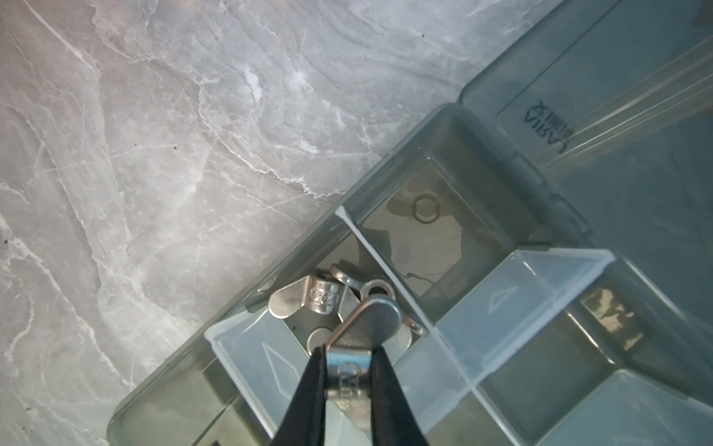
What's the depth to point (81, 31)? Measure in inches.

I'd estimate 7.3 in.

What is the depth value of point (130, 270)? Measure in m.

Close to 0.163 m.

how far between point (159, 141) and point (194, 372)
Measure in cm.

I'd say 14.1 cm.

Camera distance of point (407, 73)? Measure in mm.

157 mm.

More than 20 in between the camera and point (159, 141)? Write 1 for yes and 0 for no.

0

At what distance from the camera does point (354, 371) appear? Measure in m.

It's roughly 0.084 m from the lens.

